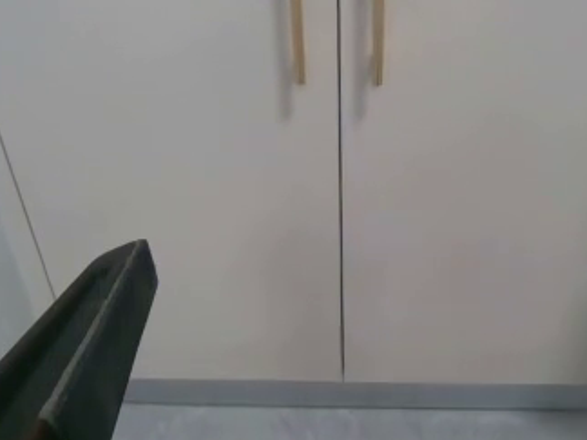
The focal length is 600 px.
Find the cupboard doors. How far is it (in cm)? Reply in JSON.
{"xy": [328, 149], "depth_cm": 68.8}
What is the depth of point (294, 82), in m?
0.643
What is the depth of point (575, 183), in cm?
70.7
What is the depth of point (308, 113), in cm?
66.3
